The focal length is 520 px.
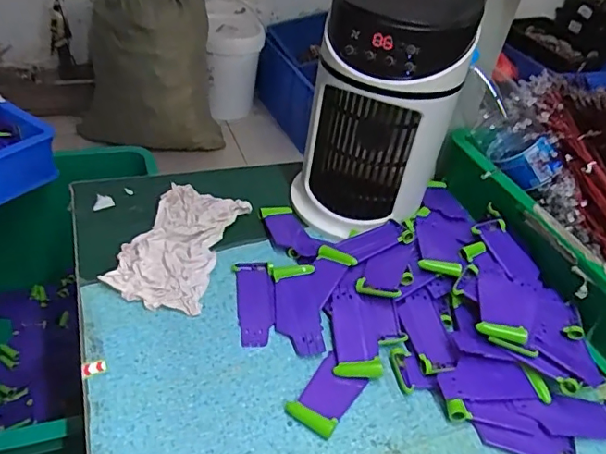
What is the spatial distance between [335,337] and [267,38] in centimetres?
177.3

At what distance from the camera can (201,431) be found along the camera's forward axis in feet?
1.201

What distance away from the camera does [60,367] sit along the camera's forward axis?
80.5 cm

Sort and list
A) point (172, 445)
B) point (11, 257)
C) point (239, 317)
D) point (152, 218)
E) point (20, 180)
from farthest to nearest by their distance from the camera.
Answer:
point (11, 257) > point (20, 180) > point (152, 218) > point (239, 317) > point (172, 445)

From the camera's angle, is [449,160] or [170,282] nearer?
[170,282]

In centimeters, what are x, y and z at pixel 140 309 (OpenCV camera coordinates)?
(-13.9, 7.0, 43.8)

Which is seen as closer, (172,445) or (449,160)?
(172,445)

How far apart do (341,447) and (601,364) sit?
0.788ft

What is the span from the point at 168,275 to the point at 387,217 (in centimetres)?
22.2

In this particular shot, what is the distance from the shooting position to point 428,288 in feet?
1.574

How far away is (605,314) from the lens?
1.460 ft

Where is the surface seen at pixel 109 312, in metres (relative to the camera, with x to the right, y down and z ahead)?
(-0.163, 0.073, 0.432)

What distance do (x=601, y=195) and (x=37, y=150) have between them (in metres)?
0.672

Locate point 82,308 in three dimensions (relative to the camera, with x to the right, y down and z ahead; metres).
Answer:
(-0.186, 0.069, 0.432)

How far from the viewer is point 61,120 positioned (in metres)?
2.104

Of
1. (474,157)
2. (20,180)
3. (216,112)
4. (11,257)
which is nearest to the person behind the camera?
(474,157)

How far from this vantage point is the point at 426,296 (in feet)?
1.567

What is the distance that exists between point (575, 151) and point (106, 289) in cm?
47.1

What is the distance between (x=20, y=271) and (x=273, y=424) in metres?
0.726

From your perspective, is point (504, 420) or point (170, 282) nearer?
point (504, 420)

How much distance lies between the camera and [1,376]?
799mm

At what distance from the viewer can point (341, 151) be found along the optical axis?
19.93 inches

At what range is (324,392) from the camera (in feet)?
1.314
